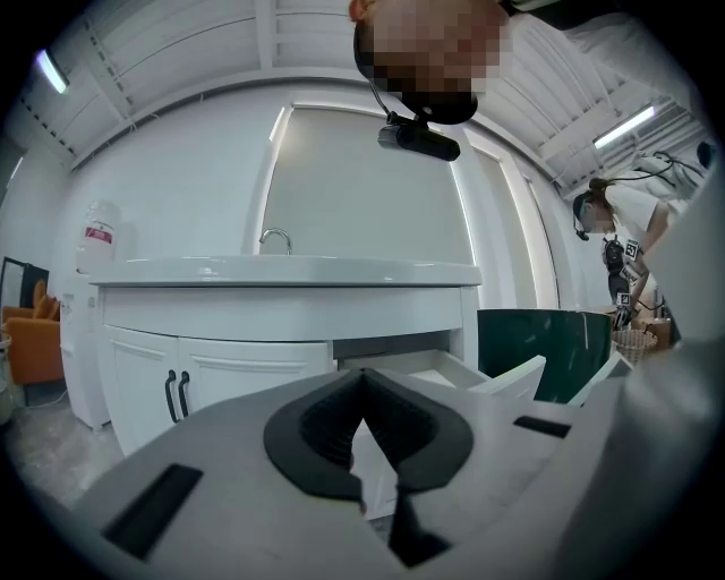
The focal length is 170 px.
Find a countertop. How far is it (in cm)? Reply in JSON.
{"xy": [284, 271], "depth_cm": 26.0}
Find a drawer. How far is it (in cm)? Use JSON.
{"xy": [453, 368], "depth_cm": 33.8}
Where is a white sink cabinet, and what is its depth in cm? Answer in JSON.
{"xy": [216, 352], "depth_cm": 23.5}
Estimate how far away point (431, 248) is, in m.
1.15
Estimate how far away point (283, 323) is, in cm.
26.9
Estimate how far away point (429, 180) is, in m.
1.26
